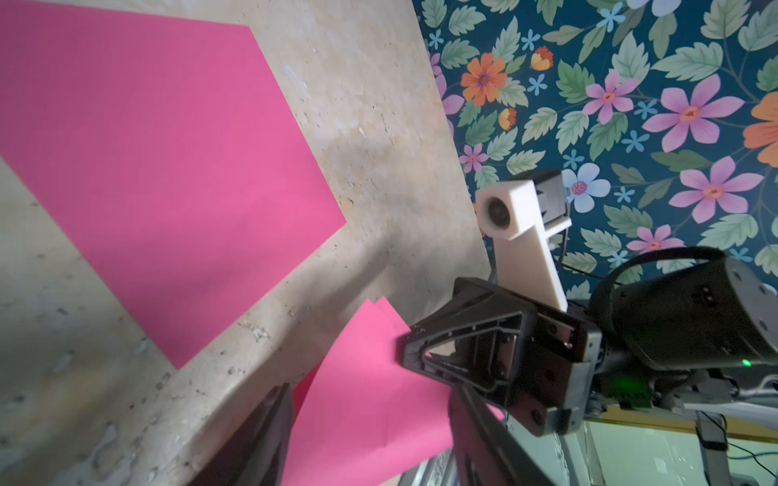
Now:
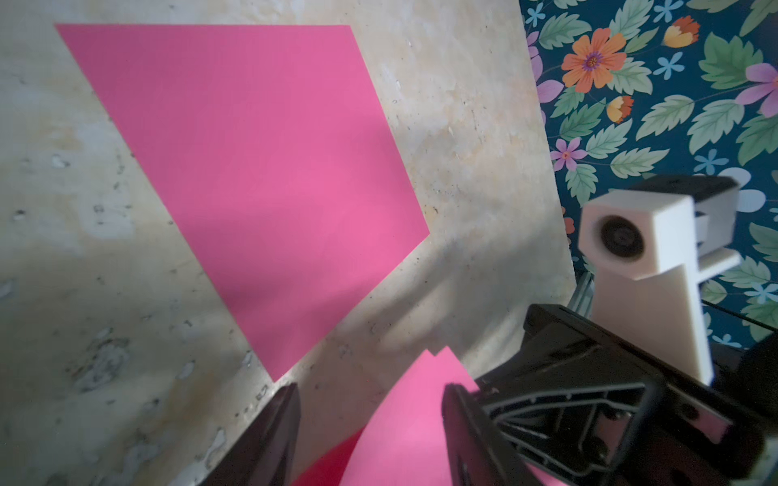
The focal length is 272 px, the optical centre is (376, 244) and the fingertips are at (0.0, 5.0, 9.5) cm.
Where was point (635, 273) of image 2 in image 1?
[509, 235]
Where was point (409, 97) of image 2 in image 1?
[317, 98]
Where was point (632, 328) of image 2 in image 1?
[516, 281]
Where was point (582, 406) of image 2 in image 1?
[486, 336]
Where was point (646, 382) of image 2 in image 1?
[523, 311]
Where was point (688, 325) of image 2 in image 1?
[546, 270]
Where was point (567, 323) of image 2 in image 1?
[477, 285]
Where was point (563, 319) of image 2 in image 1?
[475, 283]
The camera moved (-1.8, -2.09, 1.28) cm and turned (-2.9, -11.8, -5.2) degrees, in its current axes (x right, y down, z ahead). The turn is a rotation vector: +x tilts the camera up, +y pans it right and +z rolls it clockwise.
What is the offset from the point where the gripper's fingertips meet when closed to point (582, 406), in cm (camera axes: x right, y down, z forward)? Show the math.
Match in image 1: (486, 336)
Lens distortion: small
With the camera's turn undone = (486, 336) rotated by (2.9, 11.8, 5.2) degrees = (546, 343)
Shift in y = 343 − 406 = -63 px
Pixels from centre = 343 − 244 = 99 px
Depth = (focal length × move down − pixels from centre × move ahead) ÷ shift = (272 × (-2.09) − 99 × 1.28) ÷ (-63) = (-568.48 − 126.72) ÷ (-63) = -695.2 ÷ (-63) = 11.0 cm
Right of the camera ≈ 8.4 cm
Down from the camera ≈ 6.2 cm
From the fingertips = (right, down, depth) − fingertips = (8.4, 6.2, 11.0) − (0.0, 5.0, 9.5) = (8.4, 1.2, 1.5) cm
Would closing now pinch that exact spot? no
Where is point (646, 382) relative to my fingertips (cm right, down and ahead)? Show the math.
Match in image 1: (523, 311)
Lens distortion: small
With the camera's turn undone = (523, 311) rotated by (2.9, 11.8, 5.2) degrees = (595, 323)
Shift in y = 323 − 382 = -59 px
Pixels from centre = 323 − 244 = 79 px
Depth = (focal length × move down − pixels from centre × move ahead) ÷ shift = (272 × (-2.09) − 79 × 1.28) ÷ (-59) = (-568.48 − 101.12) ÷ (-59) = -669.6 ÷ (-59) = 11.3 cm
Right of the camera ≈ 11.3 cm
Down from the camera ≈ 5.4 cm
From the fingertips = (right, down, depth) − fingertips = (11.3, 5.4, 11.3) − (0.0, 5.0, 9.5) = (11.3, 0.4, 1.8) cm
Would closing now pinch that exact spot? no
